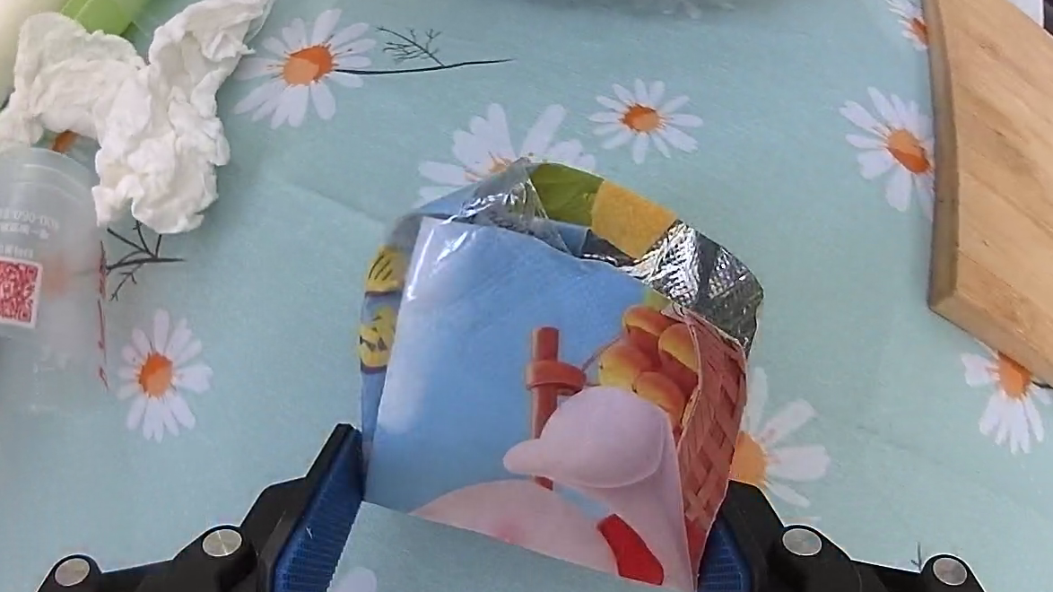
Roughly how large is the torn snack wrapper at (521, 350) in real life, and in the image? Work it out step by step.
Real size ≈ 7.5 cm
Opposite edges: (364, 304), (741, 416)
Size in the image = √((741 − 364)² + (416 − 304)²) = 393 px
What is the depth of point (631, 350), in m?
0.09
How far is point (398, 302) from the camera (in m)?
0.10
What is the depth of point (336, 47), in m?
0.20
